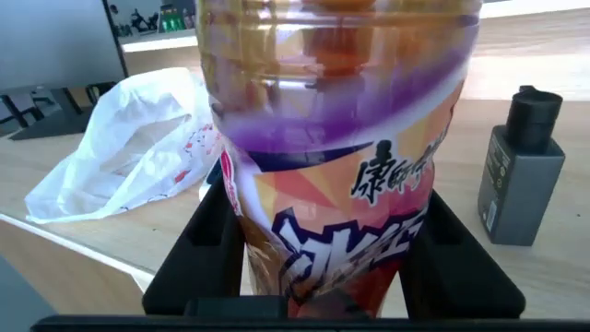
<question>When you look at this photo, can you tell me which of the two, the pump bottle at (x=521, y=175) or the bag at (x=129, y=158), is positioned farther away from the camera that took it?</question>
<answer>It's the bag.</answer>
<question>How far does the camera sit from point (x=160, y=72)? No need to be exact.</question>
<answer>597 millimeters from the camera.</answer>
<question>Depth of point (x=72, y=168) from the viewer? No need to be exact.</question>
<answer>Around 500 millimeters.</answer>
